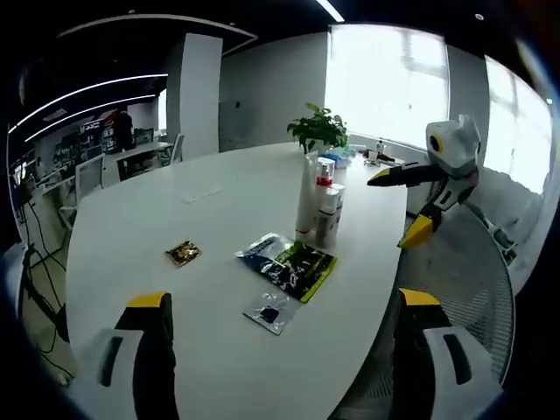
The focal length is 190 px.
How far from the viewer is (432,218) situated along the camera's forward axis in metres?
0.176

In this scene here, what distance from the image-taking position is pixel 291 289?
0.905ft

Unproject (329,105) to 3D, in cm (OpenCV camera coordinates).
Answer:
(64.9, -149.2, 229.1)

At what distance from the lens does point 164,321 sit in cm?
6.6

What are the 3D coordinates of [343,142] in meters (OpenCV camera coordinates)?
(0.383, -0.436, 1.096)

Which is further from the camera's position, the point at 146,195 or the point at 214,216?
the point at 146,195

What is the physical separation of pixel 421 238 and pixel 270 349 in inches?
9.14

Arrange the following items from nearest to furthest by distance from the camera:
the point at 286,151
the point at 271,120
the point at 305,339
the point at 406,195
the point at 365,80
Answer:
the point at 305,339 < the point at 406,195 < the point at 286,151 < the point at 365,80 < the point at 271,120

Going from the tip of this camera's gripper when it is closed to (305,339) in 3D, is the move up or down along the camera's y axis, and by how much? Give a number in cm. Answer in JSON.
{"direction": "down", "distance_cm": 12.1}

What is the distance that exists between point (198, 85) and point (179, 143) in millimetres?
1368

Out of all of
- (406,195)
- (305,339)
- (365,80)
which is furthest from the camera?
(365,80)

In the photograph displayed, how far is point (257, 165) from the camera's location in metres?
0.923

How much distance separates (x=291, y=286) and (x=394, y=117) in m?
2.492

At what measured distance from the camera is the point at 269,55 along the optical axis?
238.9 centimetres

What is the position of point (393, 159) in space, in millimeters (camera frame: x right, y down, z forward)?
(928, -426, 1335)

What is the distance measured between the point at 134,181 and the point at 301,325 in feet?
3.143

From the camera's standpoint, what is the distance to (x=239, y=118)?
3.226 metres

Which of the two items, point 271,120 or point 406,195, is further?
point 271,120

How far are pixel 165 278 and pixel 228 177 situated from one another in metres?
0.550

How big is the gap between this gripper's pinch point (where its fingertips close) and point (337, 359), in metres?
0.162

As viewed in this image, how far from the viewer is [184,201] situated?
530mm

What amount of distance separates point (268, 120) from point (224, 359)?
3237mm

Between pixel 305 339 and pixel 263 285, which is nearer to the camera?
pixel 305 339

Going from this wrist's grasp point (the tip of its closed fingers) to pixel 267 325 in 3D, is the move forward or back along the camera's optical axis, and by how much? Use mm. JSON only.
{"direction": "forward", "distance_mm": 94}

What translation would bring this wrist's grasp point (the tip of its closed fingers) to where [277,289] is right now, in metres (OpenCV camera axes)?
(-0.007, 0.076, 0.154)

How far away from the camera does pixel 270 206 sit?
52.6cm

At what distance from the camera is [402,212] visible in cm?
54.4
